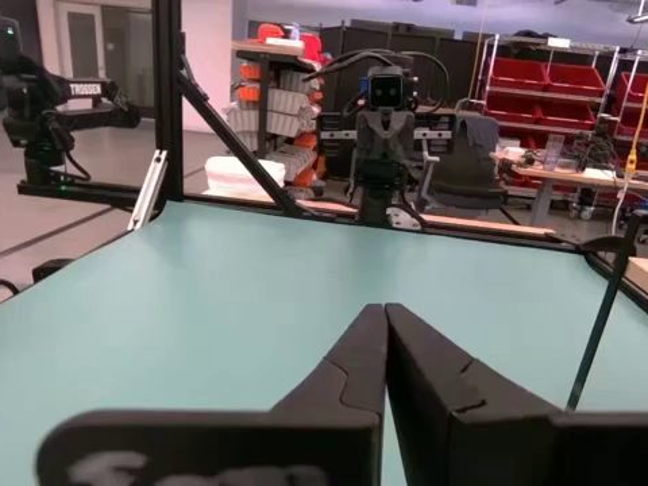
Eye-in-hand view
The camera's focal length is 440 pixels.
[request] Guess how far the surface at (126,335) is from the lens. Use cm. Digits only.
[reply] 40.6
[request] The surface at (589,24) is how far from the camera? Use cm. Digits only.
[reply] 415.3
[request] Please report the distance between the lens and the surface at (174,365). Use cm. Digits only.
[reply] 37.3
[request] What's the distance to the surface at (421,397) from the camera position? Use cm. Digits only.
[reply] 7.0
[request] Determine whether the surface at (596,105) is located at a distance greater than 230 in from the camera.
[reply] no
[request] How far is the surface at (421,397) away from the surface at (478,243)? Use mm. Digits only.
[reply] 719
